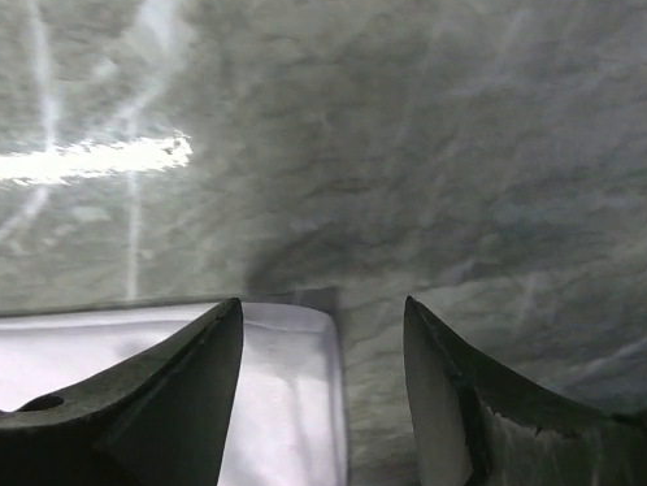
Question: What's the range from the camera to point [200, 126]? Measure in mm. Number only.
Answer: 128

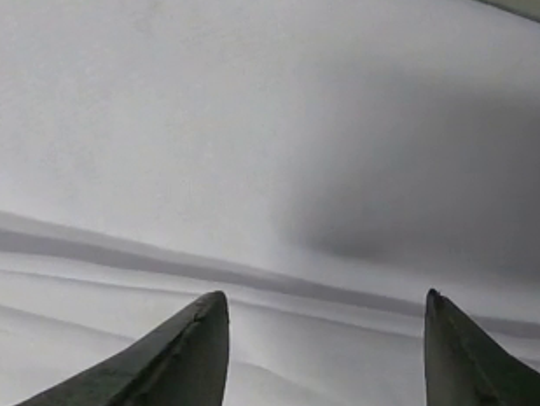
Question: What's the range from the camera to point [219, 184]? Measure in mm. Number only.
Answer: 170

